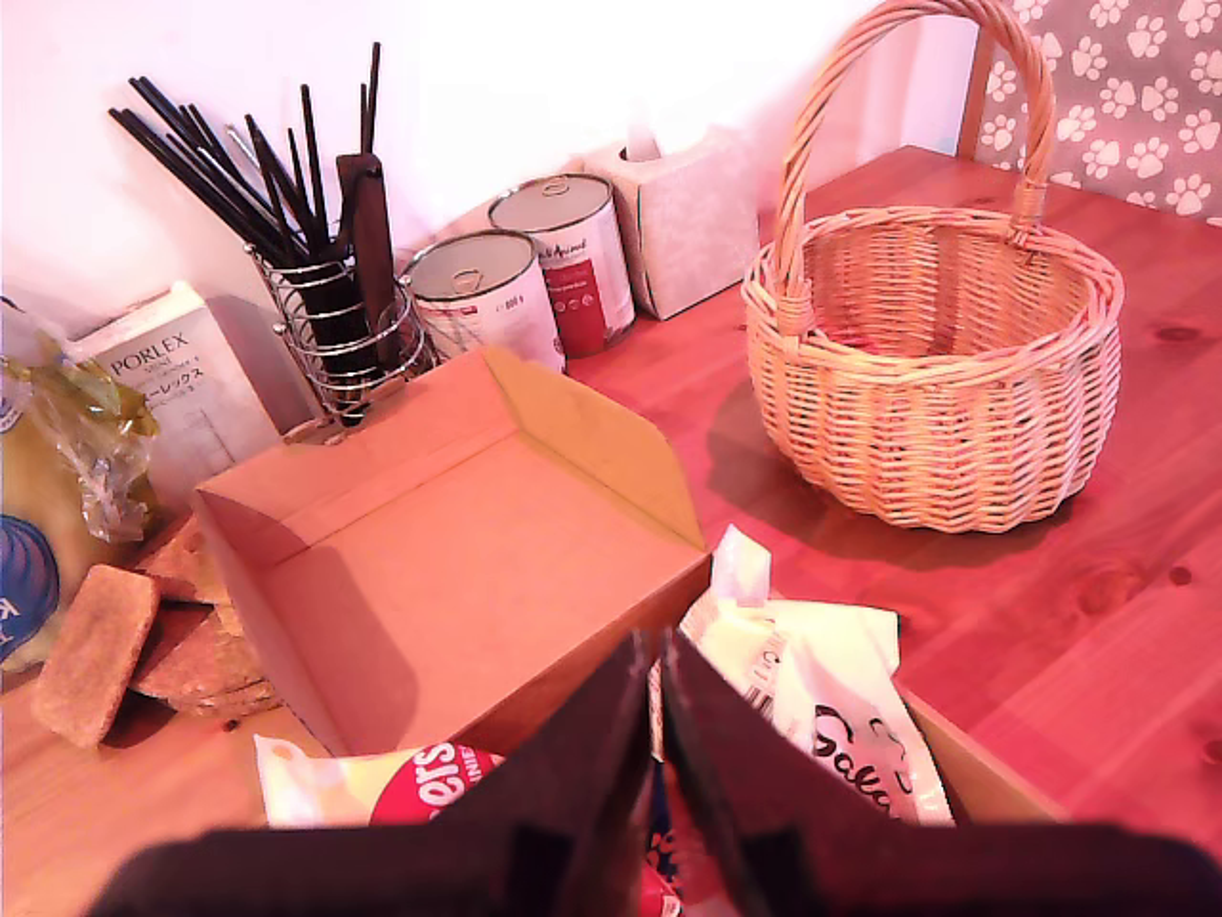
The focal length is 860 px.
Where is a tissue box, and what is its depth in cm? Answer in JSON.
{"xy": [697, 213], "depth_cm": 70.3}
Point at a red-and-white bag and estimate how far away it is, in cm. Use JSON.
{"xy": [373, 784], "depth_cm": 33.5}
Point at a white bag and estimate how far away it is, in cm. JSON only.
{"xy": [821, 698], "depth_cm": 34.6}
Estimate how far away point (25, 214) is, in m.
0.53
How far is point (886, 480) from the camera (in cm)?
46.4
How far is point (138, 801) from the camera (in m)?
0.46
